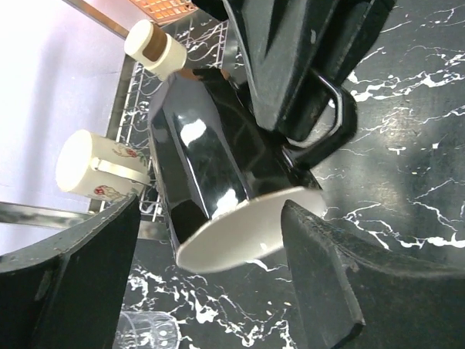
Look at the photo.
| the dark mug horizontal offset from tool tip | 0.9 cm right |
